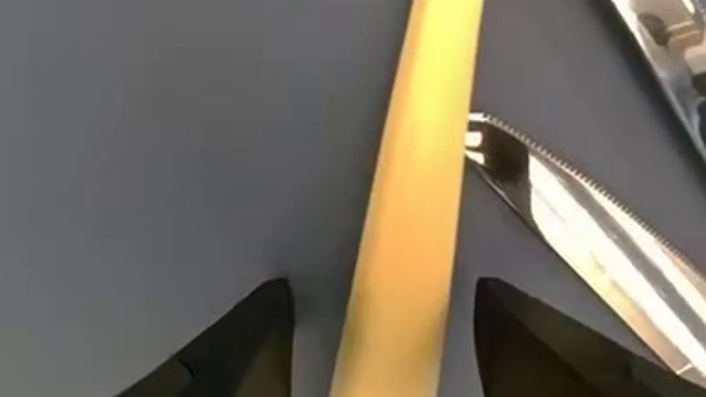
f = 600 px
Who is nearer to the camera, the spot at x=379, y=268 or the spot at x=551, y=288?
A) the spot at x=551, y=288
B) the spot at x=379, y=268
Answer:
B
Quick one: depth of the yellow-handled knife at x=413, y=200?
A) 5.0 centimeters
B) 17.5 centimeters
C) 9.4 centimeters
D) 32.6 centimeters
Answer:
C
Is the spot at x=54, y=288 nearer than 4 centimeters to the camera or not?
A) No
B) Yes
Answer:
A
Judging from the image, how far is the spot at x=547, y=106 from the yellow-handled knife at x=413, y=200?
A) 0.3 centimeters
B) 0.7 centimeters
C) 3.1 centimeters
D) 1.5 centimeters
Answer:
C
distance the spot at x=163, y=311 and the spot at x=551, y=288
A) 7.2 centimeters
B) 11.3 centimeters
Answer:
A
